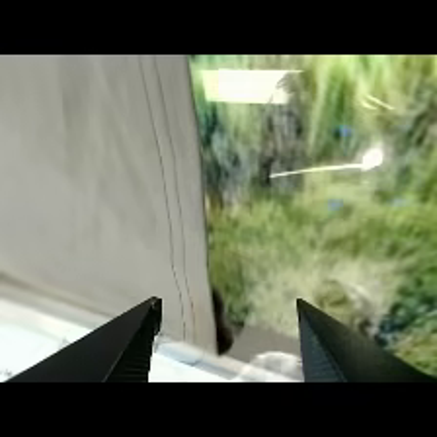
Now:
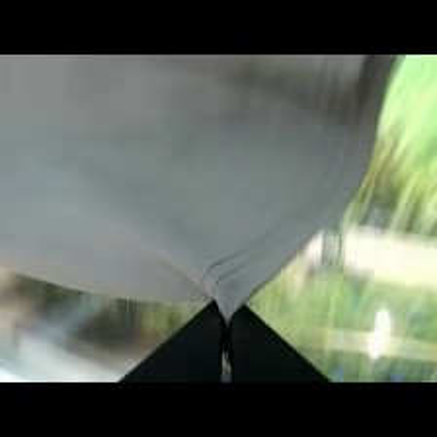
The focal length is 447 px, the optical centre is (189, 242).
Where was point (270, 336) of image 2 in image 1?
on the gripper
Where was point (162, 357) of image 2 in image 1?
on the gripper
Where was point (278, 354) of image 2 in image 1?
on the gripper
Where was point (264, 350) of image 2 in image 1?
on the gripper
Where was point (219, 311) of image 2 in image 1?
on the gripper
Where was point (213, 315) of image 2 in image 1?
on the gripper
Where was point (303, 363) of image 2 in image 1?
on the gripper
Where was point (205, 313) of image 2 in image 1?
on the gripper
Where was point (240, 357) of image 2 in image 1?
on the gripper
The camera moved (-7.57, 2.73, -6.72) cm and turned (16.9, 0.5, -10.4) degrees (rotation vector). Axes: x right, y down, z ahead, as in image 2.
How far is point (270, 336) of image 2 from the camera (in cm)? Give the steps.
In image 1: it moves with the camera, so can't triangulate
Depth by eye ~ 12.8 cm
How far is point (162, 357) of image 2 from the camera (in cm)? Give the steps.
In image 1: it moves with the camera, so can't triangulate
Depth by eye ~ 11.5 cm
